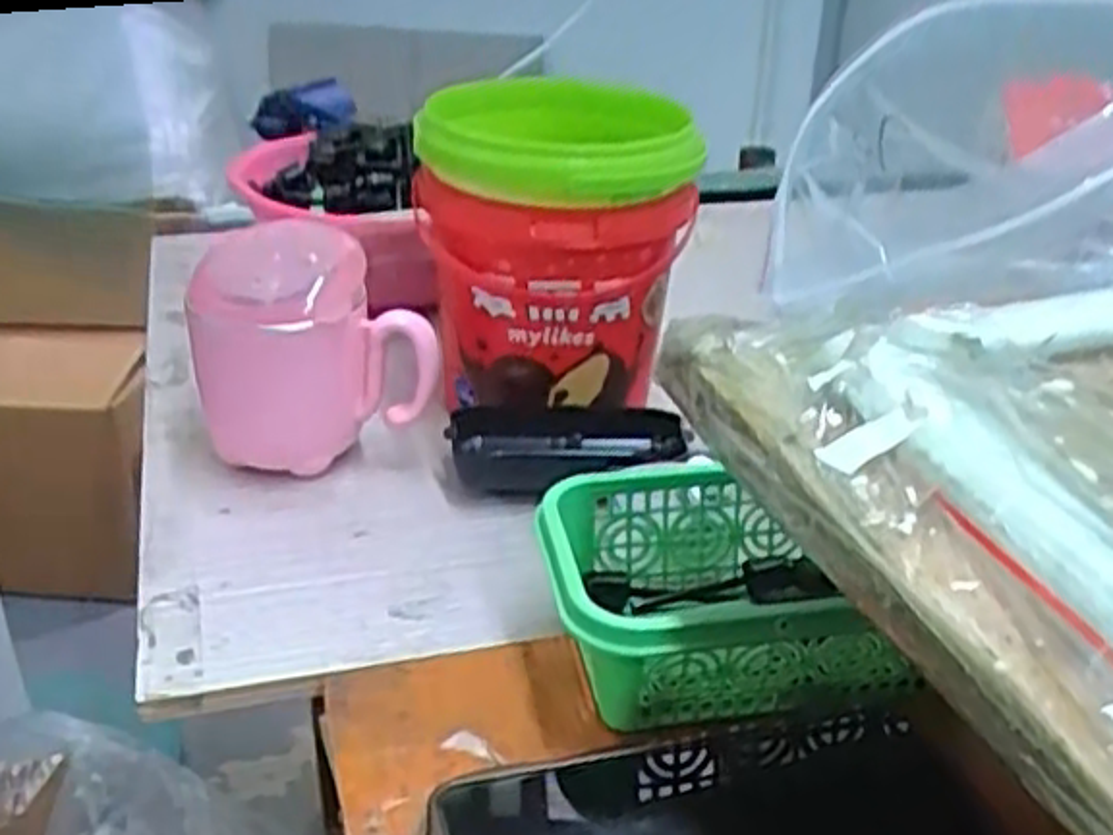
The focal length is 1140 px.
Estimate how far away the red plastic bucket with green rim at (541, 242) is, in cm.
55.3
